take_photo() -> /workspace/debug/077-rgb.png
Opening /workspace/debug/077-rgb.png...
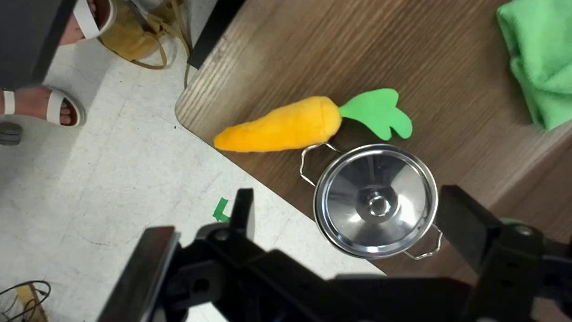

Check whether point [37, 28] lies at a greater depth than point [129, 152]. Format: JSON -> {"value": false}
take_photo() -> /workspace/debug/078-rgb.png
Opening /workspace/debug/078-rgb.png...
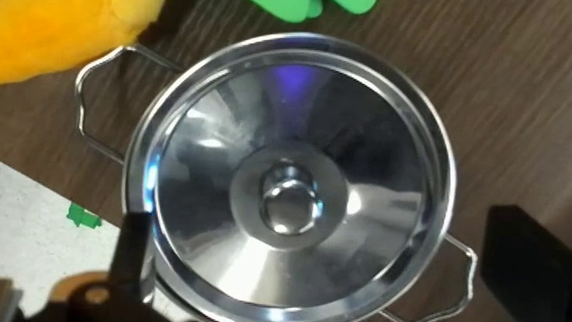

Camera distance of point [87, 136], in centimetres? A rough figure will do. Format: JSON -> {"value_cm": 21}
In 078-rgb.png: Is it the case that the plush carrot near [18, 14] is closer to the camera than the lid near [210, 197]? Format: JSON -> {"value": true}
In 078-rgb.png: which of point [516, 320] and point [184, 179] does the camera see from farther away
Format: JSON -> {"value": "point [184, 179]"}
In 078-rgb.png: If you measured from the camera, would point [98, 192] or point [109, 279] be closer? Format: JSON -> {"value": "point [109, 279]"}
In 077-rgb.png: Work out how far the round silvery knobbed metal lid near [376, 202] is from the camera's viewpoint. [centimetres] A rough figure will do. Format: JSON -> {"value_cm": 28}
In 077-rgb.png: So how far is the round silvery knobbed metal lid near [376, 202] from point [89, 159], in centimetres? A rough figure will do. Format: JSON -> {"value_cm": 104}
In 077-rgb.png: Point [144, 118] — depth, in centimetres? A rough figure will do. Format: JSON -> {"value_cm": 102}
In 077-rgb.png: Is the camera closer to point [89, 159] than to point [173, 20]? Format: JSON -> {"value": false}
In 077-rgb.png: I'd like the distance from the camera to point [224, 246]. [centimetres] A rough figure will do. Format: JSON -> {"value_cm": 11}
